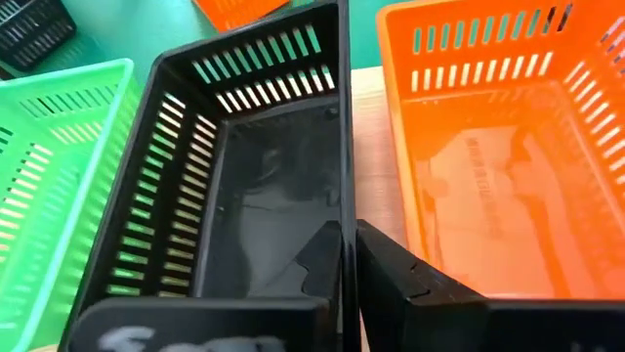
Input: So how far away from us is the surface at (258,175) in this picture in m? Number only.
Output: 0.194
Input: Is the surface at (150,139) less than 0.4 m out from the lens?
Output: yes
Input: The surface at (482,213) is it farther from camera than the surface at (75,242)?
Output: yes
Input: Report the depth value at the surface at (387,181). Use m. Number only.
Output: 0.182
Input: Report the depth value at the surface at (425,148). Use m. Number only.
Output: 0.187
Input: From the viewpoint of this shot, is the surface at (406,89) under 0.3 m away?
Output: yes
Input: How far off is the surface at (425,148) from the surface at (150,139) in m? Number only.
Output: 0.153
Input: In the actual world, the surface at (482,213) is how far from the surface at (75,242) in m? Number only.
Output: 0.194
